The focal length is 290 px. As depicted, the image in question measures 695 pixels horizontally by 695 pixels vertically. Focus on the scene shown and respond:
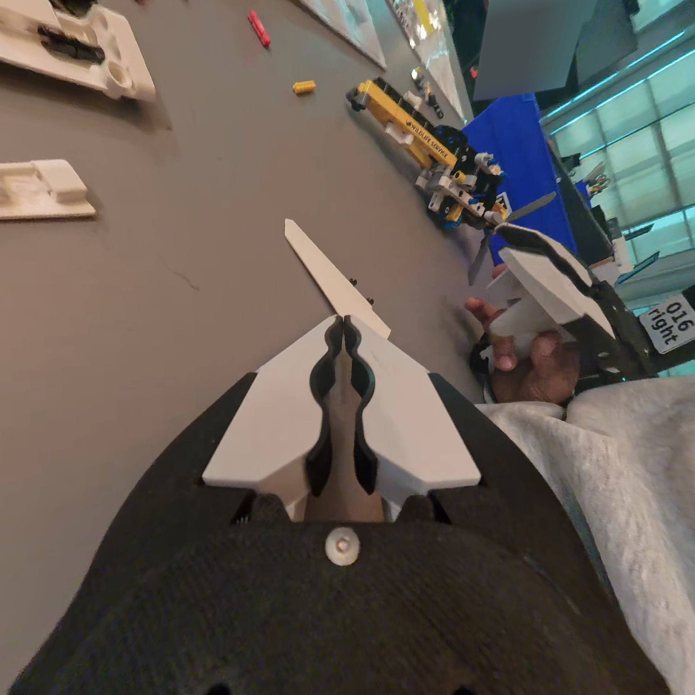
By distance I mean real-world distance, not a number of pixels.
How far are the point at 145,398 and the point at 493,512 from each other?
10.3 centimetres

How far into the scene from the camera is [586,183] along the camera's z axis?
203.0 cm

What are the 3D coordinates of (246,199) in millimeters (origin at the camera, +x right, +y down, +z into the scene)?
(-48, -71, 140)

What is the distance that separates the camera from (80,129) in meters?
0.096

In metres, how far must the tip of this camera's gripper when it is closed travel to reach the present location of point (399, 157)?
0.219

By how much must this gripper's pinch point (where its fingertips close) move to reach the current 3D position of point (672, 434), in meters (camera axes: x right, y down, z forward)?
(0.211, 0.071, 0.037)

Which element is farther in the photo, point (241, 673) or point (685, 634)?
point (685, 634)

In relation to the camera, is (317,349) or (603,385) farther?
(603,385)

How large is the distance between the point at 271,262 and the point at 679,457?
0.263 meters

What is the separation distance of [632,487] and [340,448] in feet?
0.512

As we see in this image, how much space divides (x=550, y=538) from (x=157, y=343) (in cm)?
11.9

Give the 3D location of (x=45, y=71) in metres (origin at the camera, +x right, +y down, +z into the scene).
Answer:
(-0.088, -0.081, 0.085)

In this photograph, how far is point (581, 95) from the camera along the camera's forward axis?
15.838 feet

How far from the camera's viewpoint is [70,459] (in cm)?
7.9

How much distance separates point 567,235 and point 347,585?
0.503 metres

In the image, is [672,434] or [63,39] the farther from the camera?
[672,434]

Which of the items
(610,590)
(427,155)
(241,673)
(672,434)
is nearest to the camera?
(241,673)

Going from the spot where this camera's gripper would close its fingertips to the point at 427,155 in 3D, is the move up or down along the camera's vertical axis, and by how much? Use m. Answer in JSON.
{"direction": "up", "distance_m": 0.172}

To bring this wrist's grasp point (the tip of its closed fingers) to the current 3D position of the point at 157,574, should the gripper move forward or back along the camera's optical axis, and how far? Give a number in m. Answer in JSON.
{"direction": "back", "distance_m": 0.106}

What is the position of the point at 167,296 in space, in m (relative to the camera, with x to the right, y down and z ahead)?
(-0.065, -0.018, 0.105)

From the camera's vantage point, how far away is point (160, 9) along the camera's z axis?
0.413ft

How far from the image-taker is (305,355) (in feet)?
0.341

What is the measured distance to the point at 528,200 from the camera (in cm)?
41.9

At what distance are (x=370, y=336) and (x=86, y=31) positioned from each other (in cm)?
14.0

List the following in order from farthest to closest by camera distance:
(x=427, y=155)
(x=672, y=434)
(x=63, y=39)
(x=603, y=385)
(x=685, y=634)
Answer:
1. (x=427, y=155)
2. (x=603, y=385)
3. (x=672, y=434)
4. (x=685, y=634)
5. (x=63, y=39)

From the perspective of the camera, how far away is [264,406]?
8.3 cm

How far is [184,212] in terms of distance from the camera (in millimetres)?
116
